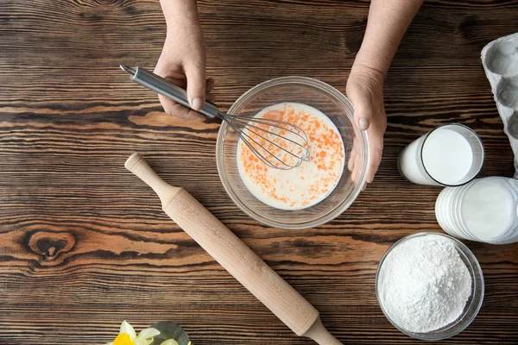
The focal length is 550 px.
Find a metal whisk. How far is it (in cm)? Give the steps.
Pixel: (243, 125)
Endpoints: (120, 66), (308, 158)
Size in the image = sqrt((308 - 120)^2 + (158 - 66)^2) = 209 px
True size ≈ 28.4 cm
Distance from the camera = focal length * true size / size in the image = 550 * 28.4 / 209 = 74.7 cm
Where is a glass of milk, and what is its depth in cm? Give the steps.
Pixel: (443, 157)
Endpoints: (398, 167), (483, 147)
Size in the image = sqrt((483 - 398)^2 + (167 - 147)^2) = 87 px
True size ≈ 11.1 cm
Distance from the camera = focal length * true size / size in the image = 550 * 11.1 / 87 = 70.2 cm
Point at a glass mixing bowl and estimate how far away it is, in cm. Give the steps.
Pixel: (316, 101)
Endpoints: (285, 227), (302, 77)
Size in the image = sqrt((302 - 285)^2 + (227 - 77)^2) = 151 px
True size ≈ 20.7 cm
Distance from the camera = focal length * true size / size in the image = 550 * 20.7 / 151 = 75.4 cm
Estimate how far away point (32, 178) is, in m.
0.775
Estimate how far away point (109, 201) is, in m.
0.770
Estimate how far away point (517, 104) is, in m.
0.747
